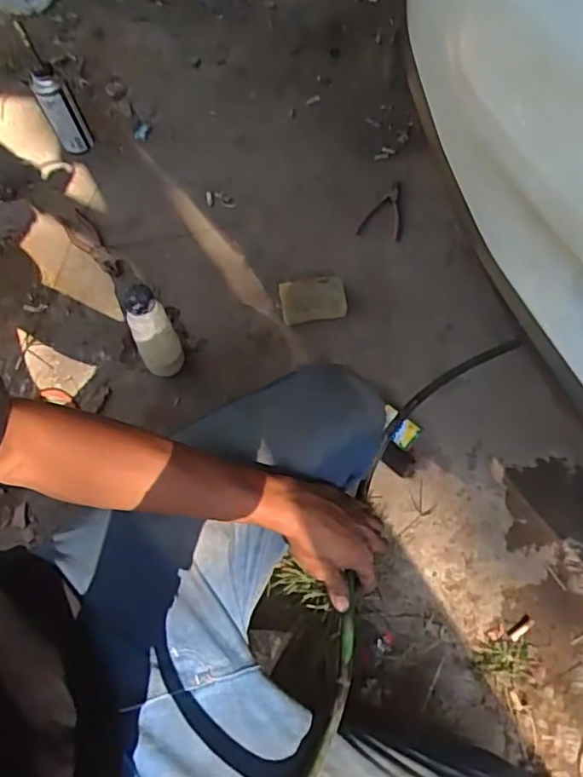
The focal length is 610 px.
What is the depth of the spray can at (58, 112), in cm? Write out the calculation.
Opposite edges: (38, 69), (85, 153)
Actual size ≈ 19.4 cm
Size in the image = √((85 - 38)² + (153 - 69)²) = 96 px
Distance from the camera = focal length · actual size / size in the image = 610 · 19.4 / 96 = 123.3 cm
